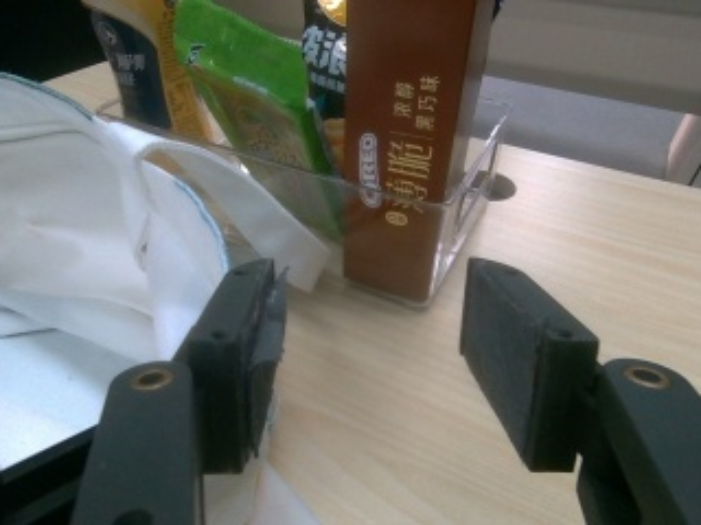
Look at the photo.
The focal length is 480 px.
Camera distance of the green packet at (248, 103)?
0.251 m
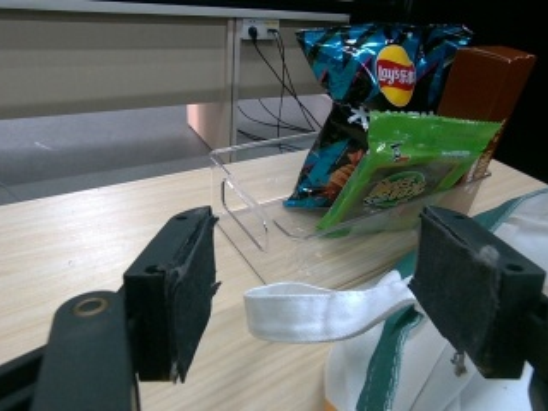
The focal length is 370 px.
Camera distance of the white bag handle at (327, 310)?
0.183 m
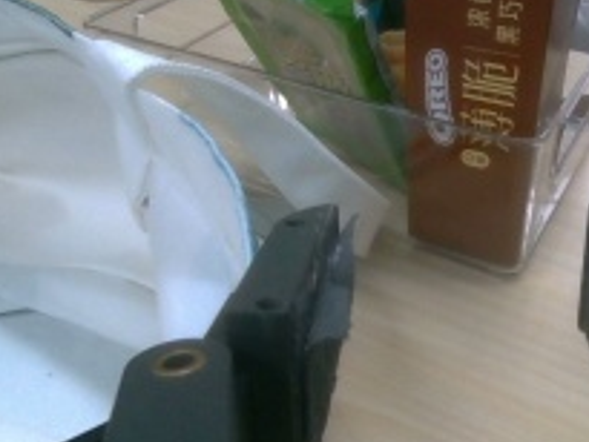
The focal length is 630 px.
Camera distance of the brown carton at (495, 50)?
0.214 m
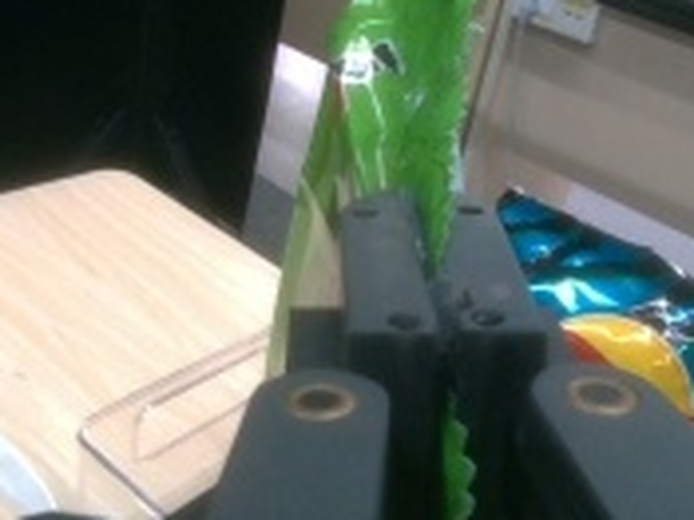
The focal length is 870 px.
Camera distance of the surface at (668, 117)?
1.481 m
